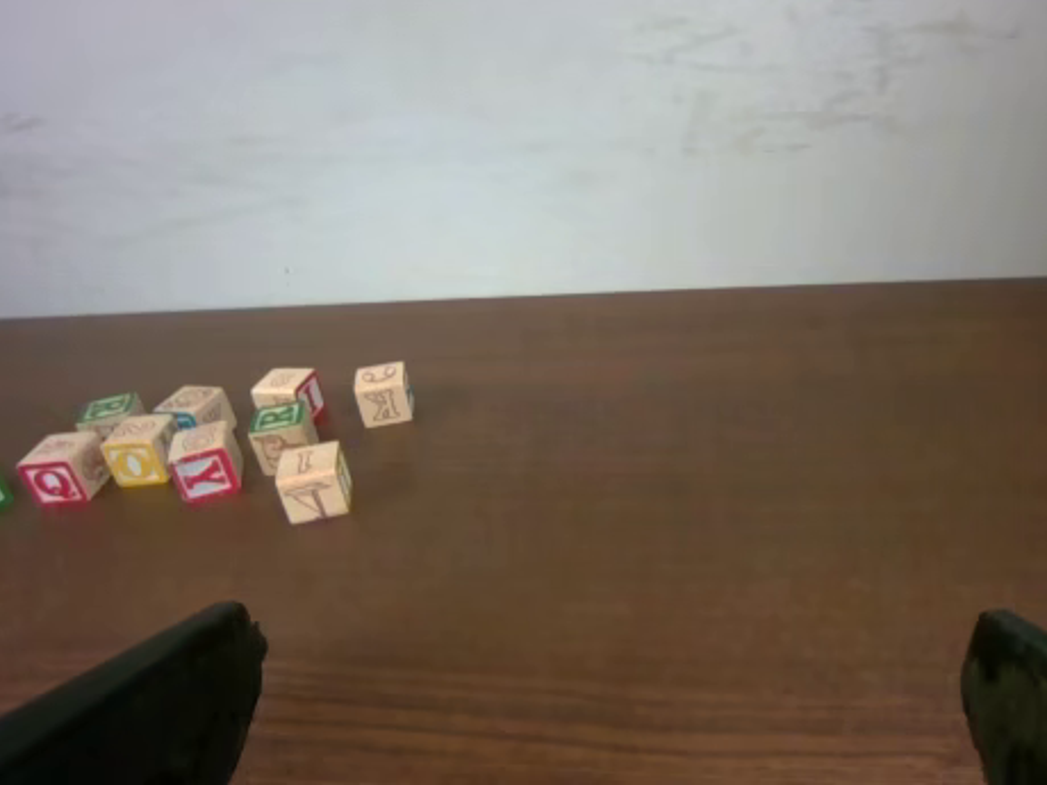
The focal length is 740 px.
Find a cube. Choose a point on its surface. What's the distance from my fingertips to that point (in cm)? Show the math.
Where the fingertips would meet: at (606, 644), depth ≈ 9.5 cm
Cube: at (60, 469), depth ≈ 41.3 cm
Ahead = object depth - fingertip depth = 41.3 - 9.5 = 31.8 cm
Right of the fingertips ≈ -30.9 cm
Down from the fingertips ≈ 2.0 cm
Straight-line distance = sqrt(ahead^2 + right^2 + down^2) = sqrt(31.8^2 + (-30.9)^2 + 2.0^2) = 44.4 cm
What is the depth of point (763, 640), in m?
0.304
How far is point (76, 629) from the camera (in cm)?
33.6
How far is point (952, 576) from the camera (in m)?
0.326
